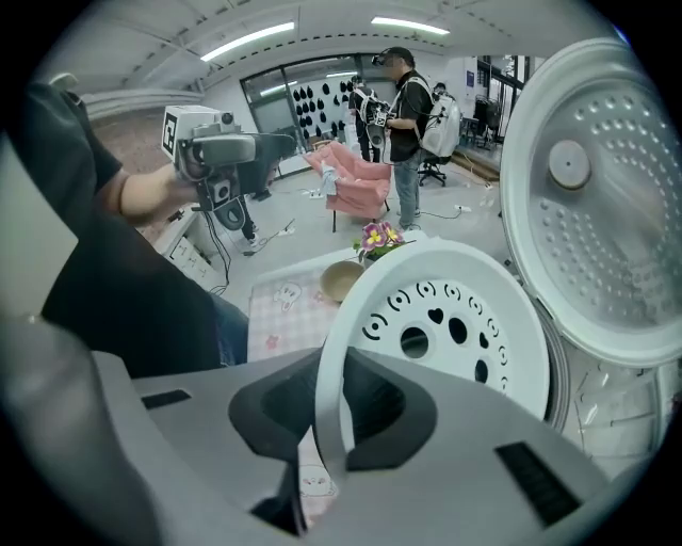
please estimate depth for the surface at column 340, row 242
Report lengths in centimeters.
approx. 173.1 cm

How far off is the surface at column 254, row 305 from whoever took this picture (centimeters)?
approx. 45.0 cm

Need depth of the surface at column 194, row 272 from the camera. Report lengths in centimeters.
approx. 146.4 cm

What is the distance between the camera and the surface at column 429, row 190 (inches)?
approx. 83.0 in

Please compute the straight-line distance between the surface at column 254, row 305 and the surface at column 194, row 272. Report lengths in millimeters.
approx. 1740 mm

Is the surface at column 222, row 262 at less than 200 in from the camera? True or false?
true

